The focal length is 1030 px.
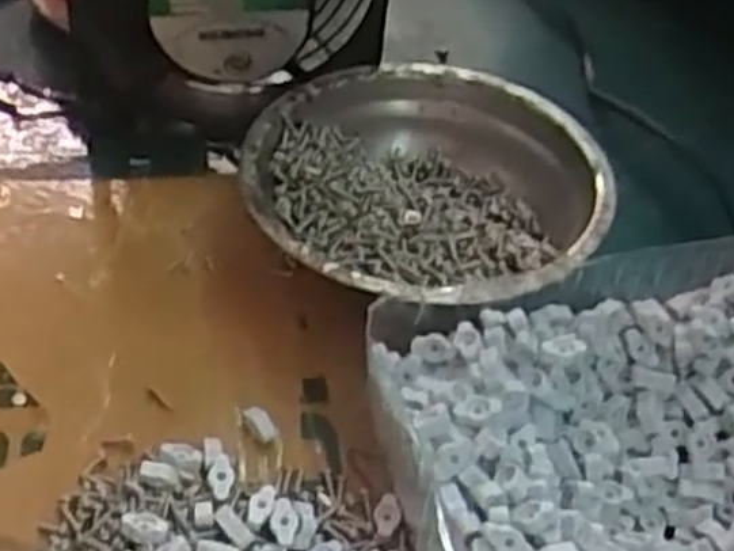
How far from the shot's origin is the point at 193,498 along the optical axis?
0.30 metres

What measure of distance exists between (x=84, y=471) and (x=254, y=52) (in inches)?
6.92

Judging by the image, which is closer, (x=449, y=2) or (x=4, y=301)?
(x=4, y=301)

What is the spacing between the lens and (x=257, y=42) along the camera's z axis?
39.7cm

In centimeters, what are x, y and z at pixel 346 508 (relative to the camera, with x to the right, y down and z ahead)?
(-0.6, 6.9, 30.7)

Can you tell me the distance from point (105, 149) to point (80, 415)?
0.480ft

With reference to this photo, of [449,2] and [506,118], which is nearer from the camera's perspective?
[506,118]

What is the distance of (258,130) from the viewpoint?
0.37 metres

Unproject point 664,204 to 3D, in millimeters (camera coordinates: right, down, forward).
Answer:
(121, -29, 428)

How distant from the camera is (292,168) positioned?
0.37 meters

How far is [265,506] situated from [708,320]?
0.15m

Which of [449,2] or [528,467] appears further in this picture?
[449,2]

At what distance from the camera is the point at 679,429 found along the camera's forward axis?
12.60 inches

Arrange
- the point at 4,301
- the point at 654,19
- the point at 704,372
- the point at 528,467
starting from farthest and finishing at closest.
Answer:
the point at 654,19 > the point at 4,301 > the point at 704,372 > the point at 528,467

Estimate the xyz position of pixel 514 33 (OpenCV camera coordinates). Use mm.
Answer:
(75, -123, 531)

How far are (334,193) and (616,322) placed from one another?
0.345 ft

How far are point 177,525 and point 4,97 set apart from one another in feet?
0.76

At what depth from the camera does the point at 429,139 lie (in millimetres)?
408

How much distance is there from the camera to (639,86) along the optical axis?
1.717ft

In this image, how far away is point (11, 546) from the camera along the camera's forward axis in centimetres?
28.9

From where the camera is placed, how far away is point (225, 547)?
0.29m

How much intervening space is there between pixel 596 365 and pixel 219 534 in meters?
0.13

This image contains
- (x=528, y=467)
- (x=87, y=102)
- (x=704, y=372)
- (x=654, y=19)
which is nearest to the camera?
(x=528, y=467)
